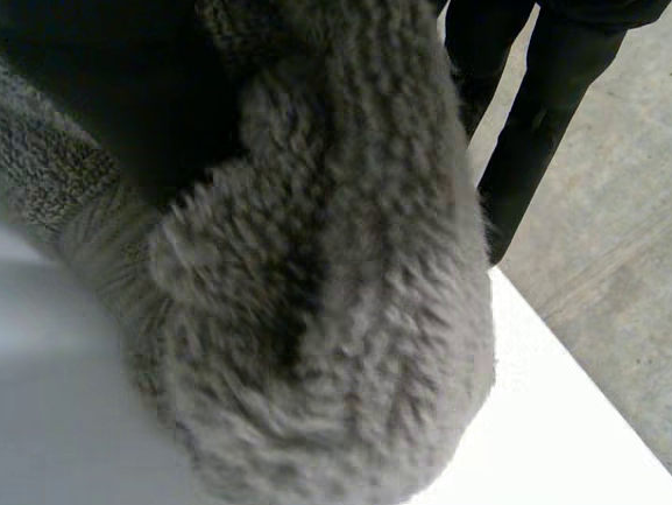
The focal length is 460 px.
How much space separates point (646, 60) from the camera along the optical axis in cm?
58.7

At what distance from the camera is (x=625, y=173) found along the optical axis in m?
0.582

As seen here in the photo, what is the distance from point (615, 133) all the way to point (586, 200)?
0.093 metres

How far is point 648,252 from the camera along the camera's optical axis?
554 millimetres

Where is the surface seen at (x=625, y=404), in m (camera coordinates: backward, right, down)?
(-0.542, 0.349, 0.182)

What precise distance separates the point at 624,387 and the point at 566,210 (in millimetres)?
235

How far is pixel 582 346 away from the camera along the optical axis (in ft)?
1.903

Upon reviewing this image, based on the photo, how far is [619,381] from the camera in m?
0.551

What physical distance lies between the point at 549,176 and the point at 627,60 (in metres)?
0.176

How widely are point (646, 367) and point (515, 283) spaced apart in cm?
18.4

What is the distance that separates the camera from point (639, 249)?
0.559 metres

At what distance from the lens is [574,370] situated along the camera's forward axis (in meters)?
0.530

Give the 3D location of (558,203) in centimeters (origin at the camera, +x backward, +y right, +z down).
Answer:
(-62.6, 30.5, -6.7)

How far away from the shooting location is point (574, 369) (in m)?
0.536

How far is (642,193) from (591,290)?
0.137 metres

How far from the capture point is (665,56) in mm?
575

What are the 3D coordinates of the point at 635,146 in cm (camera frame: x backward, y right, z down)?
(-58.0, 38.3, -13.6)
